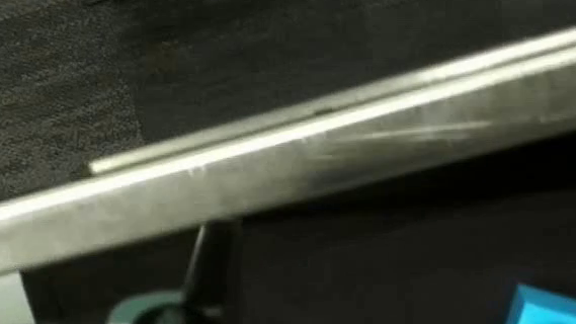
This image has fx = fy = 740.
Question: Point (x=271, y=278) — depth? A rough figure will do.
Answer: Looks like 24 centimetres.

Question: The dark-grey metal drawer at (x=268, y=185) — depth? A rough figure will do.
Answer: Looks like 21 centimetres.

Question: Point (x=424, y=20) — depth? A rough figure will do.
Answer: Looks like 106 centimetres.

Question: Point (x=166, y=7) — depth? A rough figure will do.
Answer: Looks like 113 centimetres.

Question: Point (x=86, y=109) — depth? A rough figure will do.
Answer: Looks like 117 centimetres.

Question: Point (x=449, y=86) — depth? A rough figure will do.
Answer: Looks like 20 centimetres.

